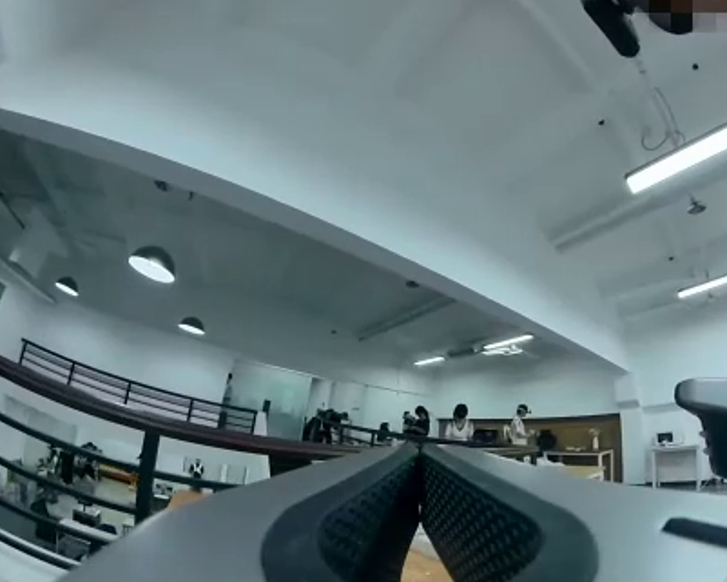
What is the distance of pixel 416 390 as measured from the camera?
239.70 inches

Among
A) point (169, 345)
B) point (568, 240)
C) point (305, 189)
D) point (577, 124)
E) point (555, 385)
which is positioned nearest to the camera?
point (305, 189)

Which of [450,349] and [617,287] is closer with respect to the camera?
[617,287]

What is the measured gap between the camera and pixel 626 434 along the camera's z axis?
3.114m

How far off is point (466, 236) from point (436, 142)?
105.8 centimetres

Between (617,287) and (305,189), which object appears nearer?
(305,189)

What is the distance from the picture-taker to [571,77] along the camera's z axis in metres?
1.615

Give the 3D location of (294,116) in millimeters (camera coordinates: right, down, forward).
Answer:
(-507, -1203, 1773)

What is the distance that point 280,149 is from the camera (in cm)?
162.2

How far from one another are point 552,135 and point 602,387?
465.6 cm

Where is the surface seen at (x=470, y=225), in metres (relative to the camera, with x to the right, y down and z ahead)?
(0.920, -0.589, 2.260)

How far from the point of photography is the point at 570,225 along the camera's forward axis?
2884 mm

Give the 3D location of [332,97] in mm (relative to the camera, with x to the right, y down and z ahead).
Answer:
(-296, -1570, 2029)

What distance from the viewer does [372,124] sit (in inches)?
83.63

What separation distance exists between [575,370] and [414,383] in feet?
11.855

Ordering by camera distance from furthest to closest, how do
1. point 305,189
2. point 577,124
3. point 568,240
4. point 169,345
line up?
point 169,345 > point 568,240 > point 577,124 > point 305,189

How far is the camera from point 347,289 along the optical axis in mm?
5241

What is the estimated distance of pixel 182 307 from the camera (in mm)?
5599

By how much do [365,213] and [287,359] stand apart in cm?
506.3

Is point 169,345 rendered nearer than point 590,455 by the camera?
No

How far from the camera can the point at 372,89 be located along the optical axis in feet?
7.513

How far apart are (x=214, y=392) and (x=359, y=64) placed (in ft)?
21.167

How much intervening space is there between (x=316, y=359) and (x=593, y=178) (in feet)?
20.065
